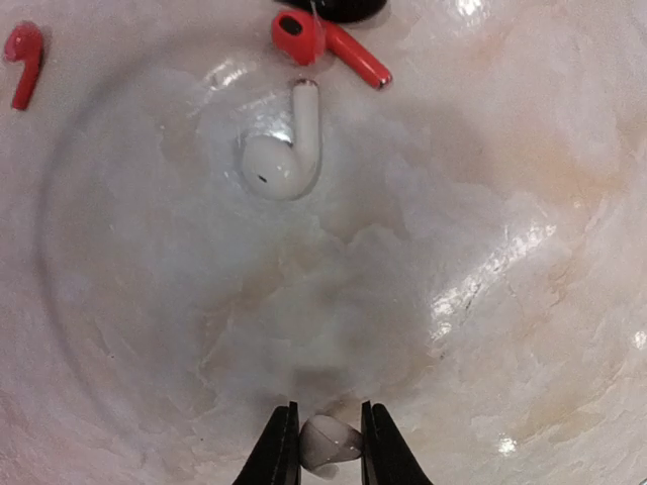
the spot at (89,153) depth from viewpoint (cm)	9.5
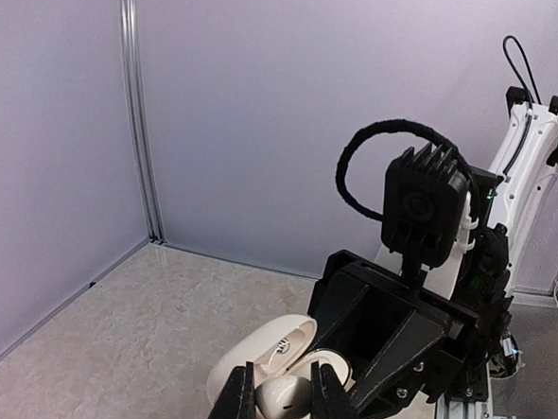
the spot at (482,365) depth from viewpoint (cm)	41.7
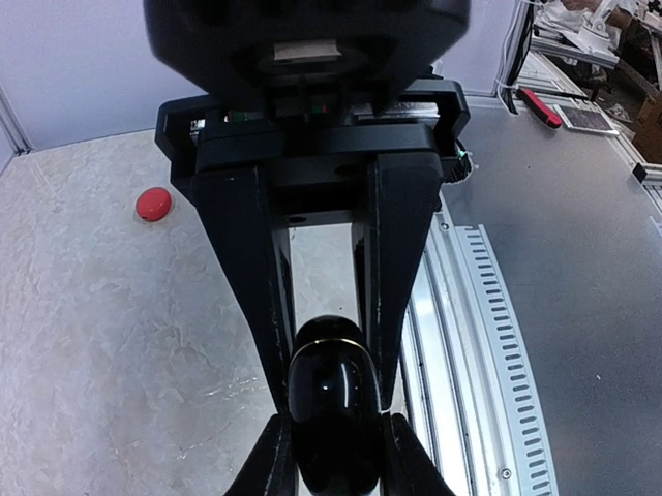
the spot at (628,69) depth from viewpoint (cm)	258.5
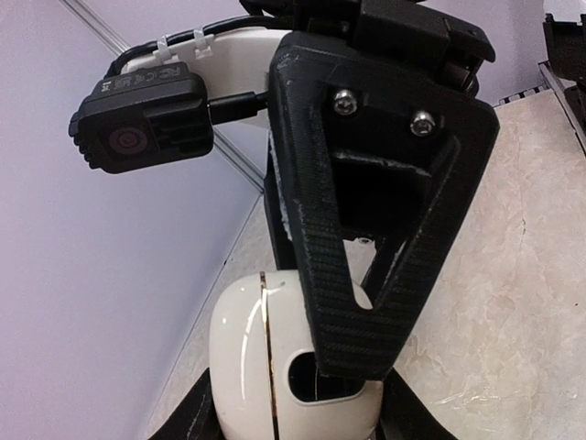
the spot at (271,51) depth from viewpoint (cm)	10.8
